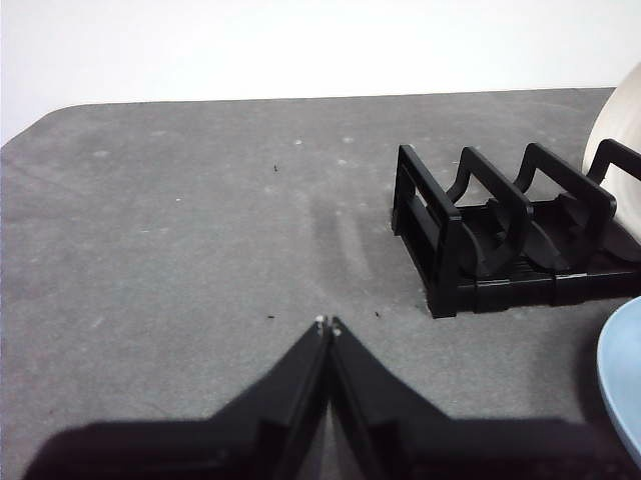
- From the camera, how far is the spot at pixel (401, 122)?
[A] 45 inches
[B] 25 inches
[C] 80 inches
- B
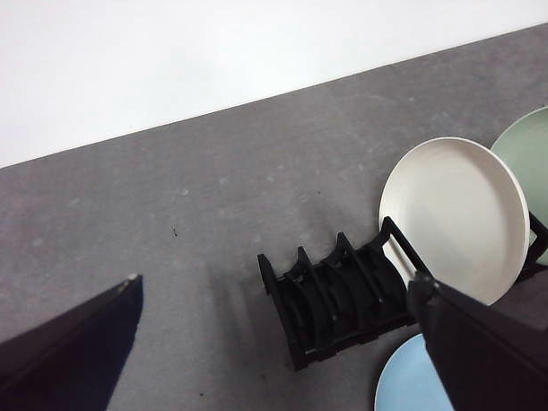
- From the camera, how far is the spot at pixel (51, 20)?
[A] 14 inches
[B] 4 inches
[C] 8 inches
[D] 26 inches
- D
